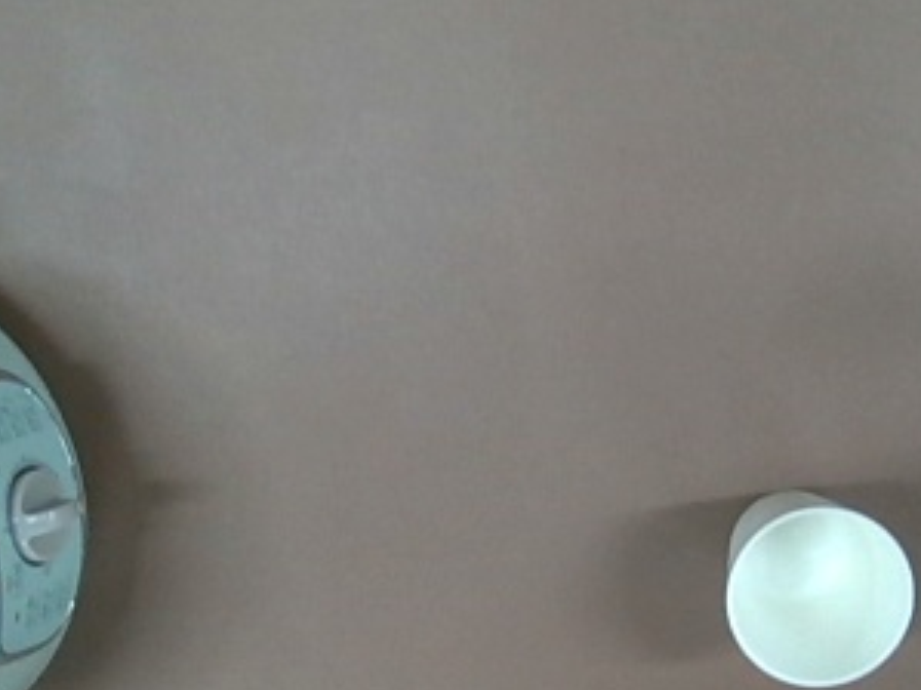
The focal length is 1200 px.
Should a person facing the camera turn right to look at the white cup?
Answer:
no
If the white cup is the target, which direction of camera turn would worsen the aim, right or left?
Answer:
left
